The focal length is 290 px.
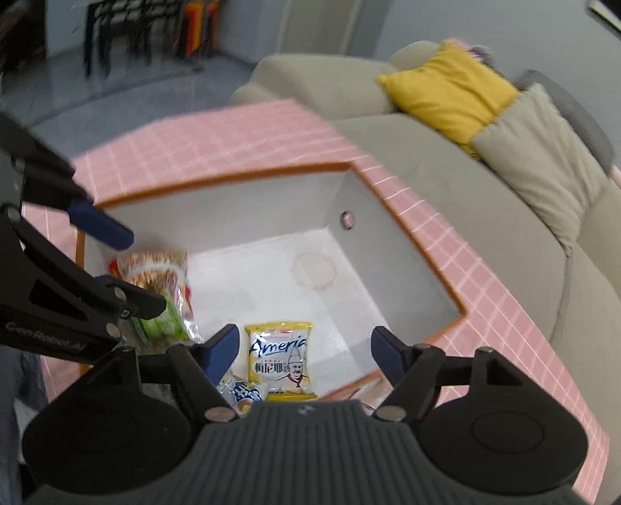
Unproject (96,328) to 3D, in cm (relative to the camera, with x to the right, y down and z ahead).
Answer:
(-7.3, 2.3, 8.0)

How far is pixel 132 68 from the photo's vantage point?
5.885ft

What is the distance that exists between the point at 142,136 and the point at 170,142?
0.07m

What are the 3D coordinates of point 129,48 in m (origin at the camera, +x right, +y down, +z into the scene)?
(-1.862, -2.251, 1.987)

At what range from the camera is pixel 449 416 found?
0.05 metres

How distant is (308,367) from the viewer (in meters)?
0.29

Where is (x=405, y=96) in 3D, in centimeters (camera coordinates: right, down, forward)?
(32.3, -53.7, 79.4)

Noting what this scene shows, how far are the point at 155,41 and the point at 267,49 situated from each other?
1536mm

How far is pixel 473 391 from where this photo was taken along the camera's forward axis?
2.37 inches

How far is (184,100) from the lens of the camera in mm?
1485

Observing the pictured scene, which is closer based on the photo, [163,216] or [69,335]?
[69,335]

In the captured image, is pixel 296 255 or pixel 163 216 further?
pixel 296 255

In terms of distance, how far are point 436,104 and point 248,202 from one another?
0.77 m

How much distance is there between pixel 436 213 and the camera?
1.686ft

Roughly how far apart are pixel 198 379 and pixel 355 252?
0.32 meters

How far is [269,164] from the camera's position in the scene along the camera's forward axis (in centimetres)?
48.0

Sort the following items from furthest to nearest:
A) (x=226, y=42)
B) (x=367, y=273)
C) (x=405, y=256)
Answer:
(x=226, y=42), (x=367, y=273), (x=405, y=256)

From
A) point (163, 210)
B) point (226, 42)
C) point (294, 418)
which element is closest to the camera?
point (294, 418)

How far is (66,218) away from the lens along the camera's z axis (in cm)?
32.5

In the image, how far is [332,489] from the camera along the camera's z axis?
36 mm

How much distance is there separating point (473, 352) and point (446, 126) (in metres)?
0.70

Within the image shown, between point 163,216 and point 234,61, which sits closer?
point 163,216
